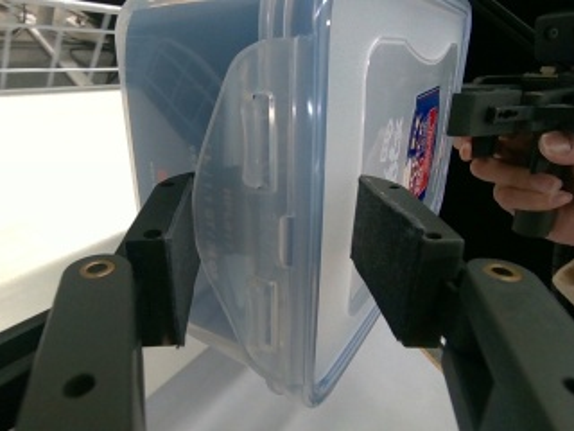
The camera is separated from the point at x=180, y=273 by 9 centimeters.
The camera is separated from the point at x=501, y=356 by 6 centimeters.
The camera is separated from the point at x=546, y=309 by 7 centimeters.
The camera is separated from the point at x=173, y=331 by 8 centimeters.
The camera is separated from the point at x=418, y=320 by 9 centimeters.
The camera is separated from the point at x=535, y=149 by 27 centimeters.
